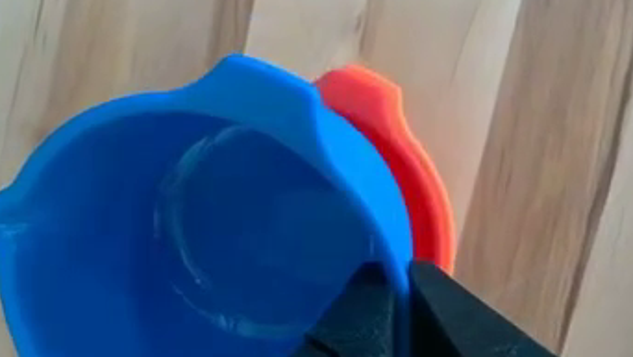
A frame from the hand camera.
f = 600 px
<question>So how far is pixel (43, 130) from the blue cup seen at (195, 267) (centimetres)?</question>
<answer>That's roughly 12.0 centimetres.</answer>
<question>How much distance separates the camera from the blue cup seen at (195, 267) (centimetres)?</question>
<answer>The camera is 13.8 centimetres from the blue cup seen at (195, 267).</answer>
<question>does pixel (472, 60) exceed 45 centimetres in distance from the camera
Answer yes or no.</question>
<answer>no</answer>
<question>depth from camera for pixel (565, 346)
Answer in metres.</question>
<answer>Roughly 0.206 metres.</answer>
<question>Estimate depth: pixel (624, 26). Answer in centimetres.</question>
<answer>The depth is 19.3 centimetres.</answer>
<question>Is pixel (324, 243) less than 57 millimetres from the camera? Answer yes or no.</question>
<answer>no</answer>
